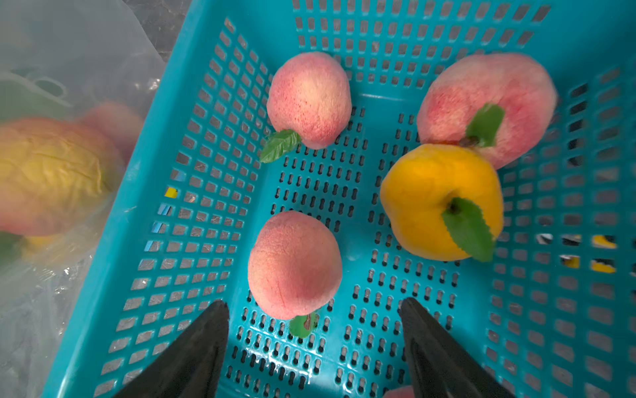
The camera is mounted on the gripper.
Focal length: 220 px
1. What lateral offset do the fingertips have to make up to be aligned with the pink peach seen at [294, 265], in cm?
left by 1.3
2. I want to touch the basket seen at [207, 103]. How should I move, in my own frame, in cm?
left by 7.5, up by 7.0, forward by 10.0
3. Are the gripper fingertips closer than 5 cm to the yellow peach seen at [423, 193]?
no
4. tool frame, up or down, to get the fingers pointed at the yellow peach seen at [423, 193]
up
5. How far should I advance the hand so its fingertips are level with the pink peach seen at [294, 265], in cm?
4.4
